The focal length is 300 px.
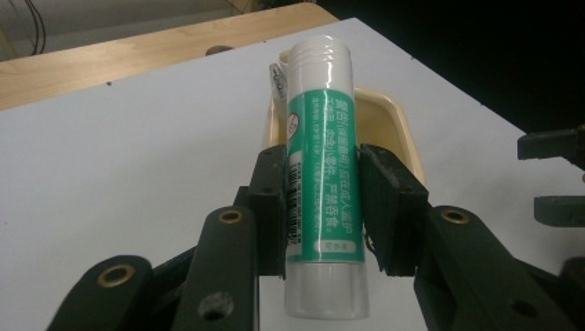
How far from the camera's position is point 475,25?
464 millimetres

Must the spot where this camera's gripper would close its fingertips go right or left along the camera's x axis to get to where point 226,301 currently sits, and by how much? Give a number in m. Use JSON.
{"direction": "left", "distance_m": 0.022}

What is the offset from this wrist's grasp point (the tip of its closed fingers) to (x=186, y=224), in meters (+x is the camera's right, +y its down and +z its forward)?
(-0.089, 0.038, 0.112)

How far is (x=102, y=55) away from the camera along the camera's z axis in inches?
13.85

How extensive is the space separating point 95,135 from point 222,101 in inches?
4.76

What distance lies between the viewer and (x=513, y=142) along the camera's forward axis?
38.2cm

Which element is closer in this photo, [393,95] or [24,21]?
[393,95]

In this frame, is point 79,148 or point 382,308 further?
point 79,148

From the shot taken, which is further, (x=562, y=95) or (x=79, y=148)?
(x=562, y=95)

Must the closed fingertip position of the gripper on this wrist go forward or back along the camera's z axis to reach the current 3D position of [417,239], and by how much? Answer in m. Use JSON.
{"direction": "back", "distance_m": 0.035}

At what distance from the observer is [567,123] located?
42.1 centimetres

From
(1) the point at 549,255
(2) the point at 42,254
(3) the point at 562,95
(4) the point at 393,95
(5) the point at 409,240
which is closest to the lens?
(5) the point at 409,240

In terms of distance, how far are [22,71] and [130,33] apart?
4.393ft

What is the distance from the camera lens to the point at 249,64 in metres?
0.366

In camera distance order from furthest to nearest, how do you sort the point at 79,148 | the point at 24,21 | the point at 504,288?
the point at 24,21 → the point at 79,148 → the point at 504,288

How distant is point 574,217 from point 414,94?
24.0cm

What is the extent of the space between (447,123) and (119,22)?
1645 mm

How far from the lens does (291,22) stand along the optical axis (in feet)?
1.624

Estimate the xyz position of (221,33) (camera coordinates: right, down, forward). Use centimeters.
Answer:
(-10.1, -19.0, 43.1)

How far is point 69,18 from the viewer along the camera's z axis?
1.397m

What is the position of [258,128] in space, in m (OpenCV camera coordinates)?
(-0.032, -0.036, 0.301)

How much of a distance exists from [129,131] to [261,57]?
0.190 metres

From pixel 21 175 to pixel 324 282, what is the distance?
25.4 cm

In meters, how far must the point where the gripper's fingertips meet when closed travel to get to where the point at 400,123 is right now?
0.091

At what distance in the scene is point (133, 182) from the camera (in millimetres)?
236

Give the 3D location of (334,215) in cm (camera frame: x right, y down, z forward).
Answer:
(1.2, 1.4, 8.4)

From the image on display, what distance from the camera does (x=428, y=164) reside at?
0.321 meters
